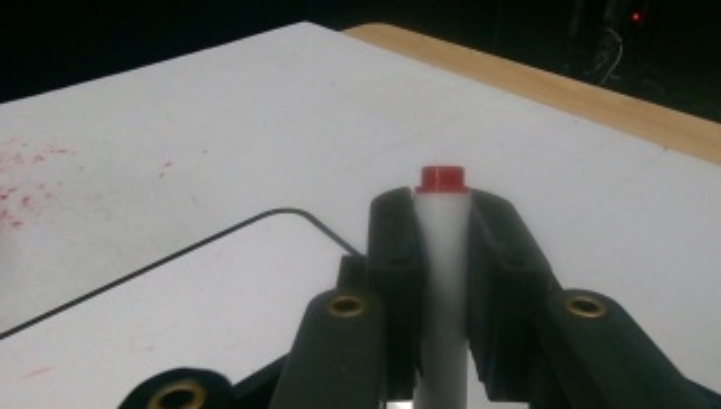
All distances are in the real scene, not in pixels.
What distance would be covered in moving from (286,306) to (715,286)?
0.180 metres

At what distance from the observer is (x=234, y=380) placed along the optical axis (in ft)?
0.573

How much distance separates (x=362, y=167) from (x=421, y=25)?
1.170 metres

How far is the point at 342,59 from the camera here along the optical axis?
442 millimetres

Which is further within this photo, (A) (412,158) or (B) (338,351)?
(A) (412,158)

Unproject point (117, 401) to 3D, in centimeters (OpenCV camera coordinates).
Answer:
(-8.3, 6.8, 17.2)

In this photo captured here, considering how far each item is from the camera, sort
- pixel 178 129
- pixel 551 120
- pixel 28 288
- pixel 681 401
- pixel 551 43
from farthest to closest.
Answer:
pixel 551 43 → pixel 178 129 → pixel 551 120 → pixel 28 288 → pixel 681 401

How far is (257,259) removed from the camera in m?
0.228

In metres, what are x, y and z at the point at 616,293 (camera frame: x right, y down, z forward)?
(0.107, 0.037, 0.195)

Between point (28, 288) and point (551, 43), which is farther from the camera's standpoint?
point (551, 43)

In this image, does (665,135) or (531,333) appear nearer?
(531,333)

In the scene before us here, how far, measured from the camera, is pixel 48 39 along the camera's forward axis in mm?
737

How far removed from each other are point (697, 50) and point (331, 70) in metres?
1.565

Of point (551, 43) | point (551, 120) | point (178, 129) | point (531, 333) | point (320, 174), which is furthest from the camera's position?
point (551, 43)

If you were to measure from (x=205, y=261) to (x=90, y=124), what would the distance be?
0.657 ft

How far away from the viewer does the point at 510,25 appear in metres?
1.468

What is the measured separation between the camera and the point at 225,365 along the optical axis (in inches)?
7.11

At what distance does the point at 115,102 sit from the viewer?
39.5cm

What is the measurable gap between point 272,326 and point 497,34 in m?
1.465

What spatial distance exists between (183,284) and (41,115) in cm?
25.4

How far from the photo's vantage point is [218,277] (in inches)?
8.63

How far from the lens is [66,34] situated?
2.467ft

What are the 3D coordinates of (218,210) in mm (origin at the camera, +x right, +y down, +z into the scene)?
(-75, 3, 267)
